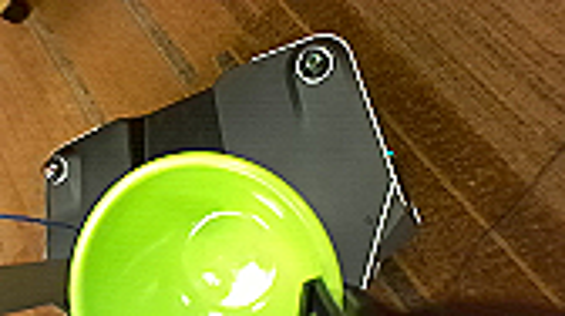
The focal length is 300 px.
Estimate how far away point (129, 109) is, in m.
0.90
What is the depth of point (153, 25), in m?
0.89
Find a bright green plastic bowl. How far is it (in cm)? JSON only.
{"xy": [203, 243], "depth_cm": 15.5}
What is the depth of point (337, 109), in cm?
41.9
